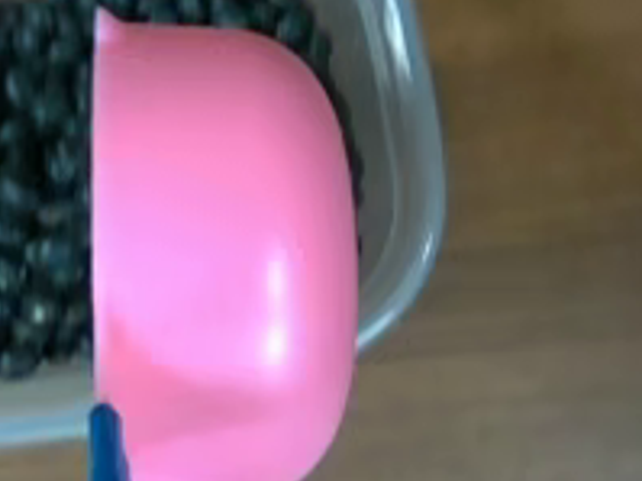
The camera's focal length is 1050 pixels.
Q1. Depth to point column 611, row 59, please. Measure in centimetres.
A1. 32cm

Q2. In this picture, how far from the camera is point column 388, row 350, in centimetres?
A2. 31cm

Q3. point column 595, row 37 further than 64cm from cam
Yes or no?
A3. no

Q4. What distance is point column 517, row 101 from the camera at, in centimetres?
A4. 32cm

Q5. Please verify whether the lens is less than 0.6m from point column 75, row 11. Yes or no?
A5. yes

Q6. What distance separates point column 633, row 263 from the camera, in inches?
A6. 13in

